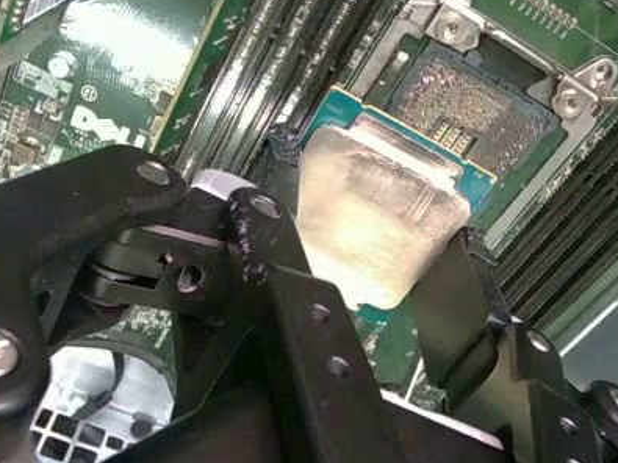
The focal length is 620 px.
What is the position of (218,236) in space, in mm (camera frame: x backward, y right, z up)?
(-110, -16, -1)

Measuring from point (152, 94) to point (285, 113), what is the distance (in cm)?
4.3

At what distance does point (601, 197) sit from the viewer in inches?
8.37

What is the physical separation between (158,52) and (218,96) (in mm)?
22

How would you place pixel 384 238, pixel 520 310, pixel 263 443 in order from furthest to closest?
pixel 520 310 > pixel 384 238 > pixel 263 443

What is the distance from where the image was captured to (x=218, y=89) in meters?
0.20

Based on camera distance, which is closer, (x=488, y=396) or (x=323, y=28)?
(x=488, y=396)

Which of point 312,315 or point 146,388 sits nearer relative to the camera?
point 312,315

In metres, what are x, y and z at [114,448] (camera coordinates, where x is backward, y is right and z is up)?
(-0.297, -0.093, -0.104)

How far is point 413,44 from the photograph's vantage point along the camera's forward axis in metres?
0.19

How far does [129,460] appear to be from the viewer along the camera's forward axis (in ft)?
0.20

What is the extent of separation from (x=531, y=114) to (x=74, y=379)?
0.23 meters

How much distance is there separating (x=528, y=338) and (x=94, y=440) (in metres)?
0.24

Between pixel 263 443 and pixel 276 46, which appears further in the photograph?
pixel 276 46

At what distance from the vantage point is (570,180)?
210mm

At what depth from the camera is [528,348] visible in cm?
11.4

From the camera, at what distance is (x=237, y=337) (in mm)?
93

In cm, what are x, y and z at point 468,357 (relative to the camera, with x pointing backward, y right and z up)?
(-12.4, 3.2, -2.5)

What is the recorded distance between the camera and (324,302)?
0.295 ft

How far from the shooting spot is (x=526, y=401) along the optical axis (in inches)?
3.76

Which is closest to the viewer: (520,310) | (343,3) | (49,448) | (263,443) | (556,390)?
(263,443)

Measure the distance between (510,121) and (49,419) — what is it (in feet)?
0.80

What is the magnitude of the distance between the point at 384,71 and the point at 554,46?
5.2 cm
